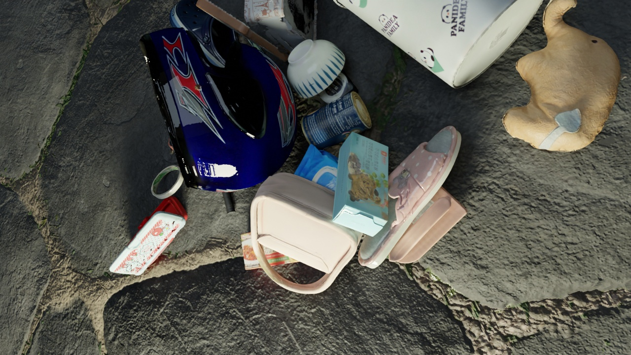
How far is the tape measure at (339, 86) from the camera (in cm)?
86.5
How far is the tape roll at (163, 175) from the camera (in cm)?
104.0
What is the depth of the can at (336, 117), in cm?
83.4
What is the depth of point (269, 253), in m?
0.892
